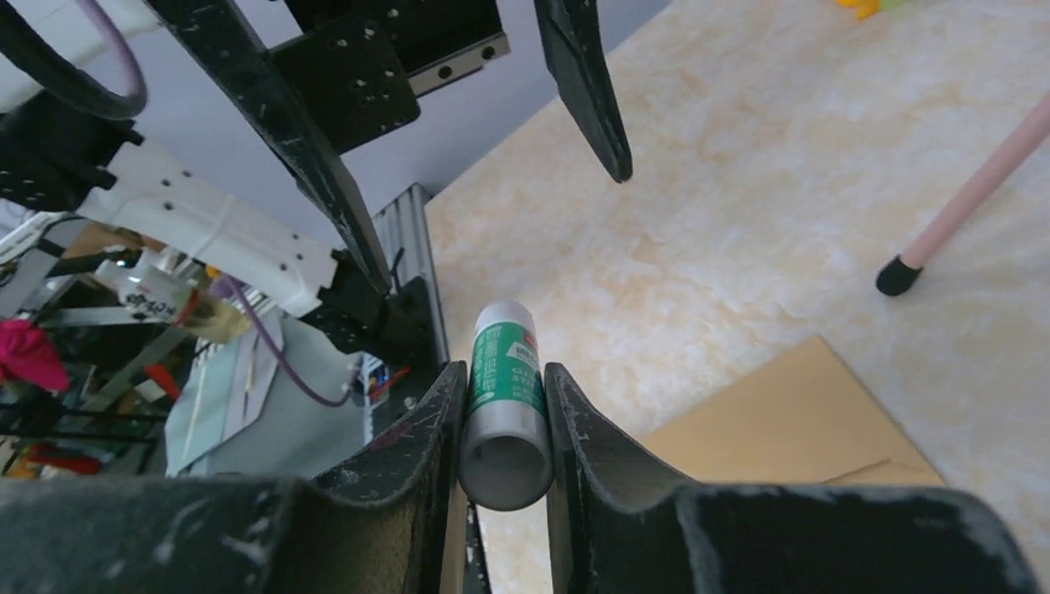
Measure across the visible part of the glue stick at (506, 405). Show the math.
Real size ≈ 1.5 cm
Edges: (467, 405), (545, 405)
Apparent size = 545 − 467 = 78 px
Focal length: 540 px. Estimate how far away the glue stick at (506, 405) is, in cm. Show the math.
Distance = focal length × real size / apparent size = 540 × 1.5 / 78 = 10.4 cm
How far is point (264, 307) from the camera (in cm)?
94.7
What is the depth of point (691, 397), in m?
0.407
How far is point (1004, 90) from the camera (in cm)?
37.7
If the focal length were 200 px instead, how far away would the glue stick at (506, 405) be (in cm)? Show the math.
Distance = focal length × real size / apparent size = 200 × 1.5 / 78 = 3.8 cm
